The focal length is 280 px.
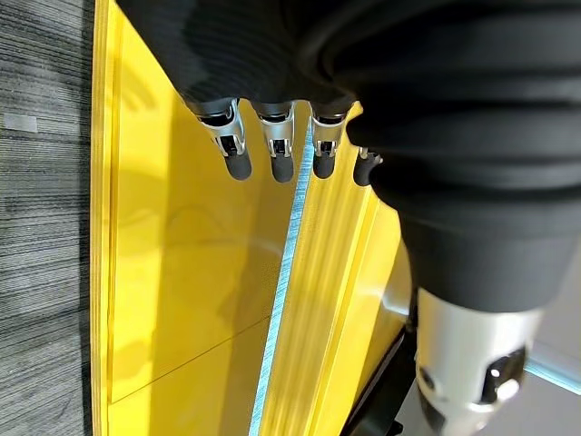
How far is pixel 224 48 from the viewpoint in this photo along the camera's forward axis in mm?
78

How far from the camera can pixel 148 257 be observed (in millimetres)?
489

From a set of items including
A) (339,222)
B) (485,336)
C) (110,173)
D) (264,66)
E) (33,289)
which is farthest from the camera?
(33,289)

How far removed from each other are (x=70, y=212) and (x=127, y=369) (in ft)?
1.001

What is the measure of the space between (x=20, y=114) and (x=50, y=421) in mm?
603

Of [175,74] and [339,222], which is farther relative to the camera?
[339,222]

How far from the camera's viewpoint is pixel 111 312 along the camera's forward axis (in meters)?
0.473

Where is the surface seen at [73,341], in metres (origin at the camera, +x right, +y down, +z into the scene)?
(-0.458, 0.221, 0.584)

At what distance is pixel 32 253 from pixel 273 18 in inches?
25.30

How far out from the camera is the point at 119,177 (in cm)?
41.5

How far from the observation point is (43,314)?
53.8cm

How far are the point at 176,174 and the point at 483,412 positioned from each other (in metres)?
0.506

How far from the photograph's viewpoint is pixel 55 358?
1.885ft

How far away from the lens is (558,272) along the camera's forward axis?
50 millimetres

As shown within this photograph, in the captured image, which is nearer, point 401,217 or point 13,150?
point 401,217

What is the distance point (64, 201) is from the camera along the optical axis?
507mm

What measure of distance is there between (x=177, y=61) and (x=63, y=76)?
1.839 feet

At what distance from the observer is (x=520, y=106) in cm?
4.2

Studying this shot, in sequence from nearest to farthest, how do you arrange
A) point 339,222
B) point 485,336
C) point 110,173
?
point 485,336
point 339,222
point 110,173

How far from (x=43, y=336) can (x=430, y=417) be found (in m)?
0.724

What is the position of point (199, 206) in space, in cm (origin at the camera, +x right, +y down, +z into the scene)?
(-18.5, -5.2, 53.7)

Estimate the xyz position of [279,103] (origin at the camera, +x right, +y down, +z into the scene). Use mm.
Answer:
(-7, -50, 108)

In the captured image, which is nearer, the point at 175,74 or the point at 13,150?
the point at 175,74
